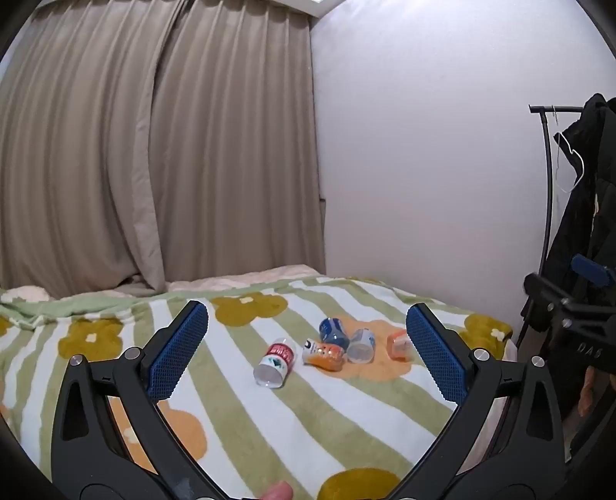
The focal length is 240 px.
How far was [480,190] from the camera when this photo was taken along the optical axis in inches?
25.18

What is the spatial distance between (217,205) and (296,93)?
0.777 meters

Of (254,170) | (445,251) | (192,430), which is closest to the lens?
(192,430)

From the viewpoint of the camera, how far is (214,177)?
1094 mm

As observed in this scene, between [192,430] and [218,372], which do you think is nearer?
[192,430]

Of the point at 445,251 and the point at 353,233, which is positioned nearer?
the point at 445,251

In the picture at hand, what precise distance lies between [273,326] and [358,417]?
0.393m

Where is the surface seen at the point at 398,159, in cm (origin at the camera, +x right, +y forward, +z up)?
(39.6, 89.9, 38.2)

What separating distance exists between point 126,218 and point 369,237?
111.6 centimetres

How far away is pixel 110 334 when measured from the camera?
531mm

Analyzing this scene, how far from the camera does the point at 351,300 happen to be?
0.784 metres

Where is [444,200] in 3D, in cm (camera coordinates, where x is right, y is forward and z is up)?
(53.0, 77.5, 18.3)

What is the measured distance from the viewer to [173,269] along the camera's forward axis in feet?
3.564

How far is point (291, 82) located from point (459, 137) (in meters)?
0.948

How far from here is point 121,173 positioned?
0.710m

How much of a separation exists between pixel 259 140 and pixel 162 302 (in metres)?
0.911

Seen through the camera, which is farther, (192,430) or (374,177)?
(374,177)

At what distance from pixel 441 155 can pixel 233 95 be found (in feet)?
3.308

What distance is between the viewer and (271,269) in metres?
1.410

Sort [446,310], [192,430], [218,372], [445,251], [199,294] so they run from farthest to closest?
[199,294] > [445,251] > [446,310] > [218,372] > [192,430]

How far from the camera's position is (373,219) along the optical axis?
1097 mm

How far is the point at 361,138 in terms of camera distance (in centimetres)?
102.3

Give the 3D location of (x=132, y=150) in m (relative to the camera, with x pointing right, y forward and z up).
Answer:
(-0.700, 0.704, 0.398)
